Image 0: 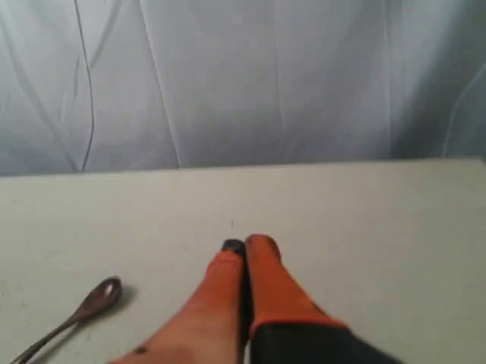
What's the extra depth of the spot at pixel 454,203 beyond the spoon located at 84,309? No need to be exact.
around 5 inches
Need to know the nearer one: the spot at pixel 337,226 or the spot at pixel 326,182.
the spot at pixel 337,226
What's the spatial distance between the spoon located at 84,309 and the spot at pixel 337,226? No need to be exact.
around 14 inches
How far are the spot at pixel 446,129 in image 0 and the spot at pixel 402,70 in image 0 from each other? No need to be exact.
around 6 inches
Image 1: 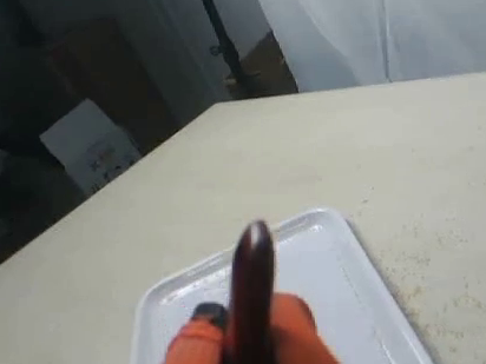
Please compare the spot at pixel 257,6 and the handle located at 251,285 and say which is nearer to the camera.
the handle located at 251,285
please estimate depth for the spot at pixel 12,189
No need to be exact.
around 70 inches
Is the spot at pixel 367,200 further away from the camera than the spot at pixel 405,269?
yep
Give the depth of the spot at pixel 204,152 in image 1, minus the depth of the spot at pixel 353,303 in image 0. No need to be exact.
15 inches
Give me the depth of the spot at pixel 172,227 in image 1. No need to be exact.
around 25 inches
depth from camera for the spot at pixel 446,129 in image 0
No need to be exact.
around 30 inches
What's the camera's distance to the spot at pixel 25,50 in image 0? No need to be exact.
around 30 inches
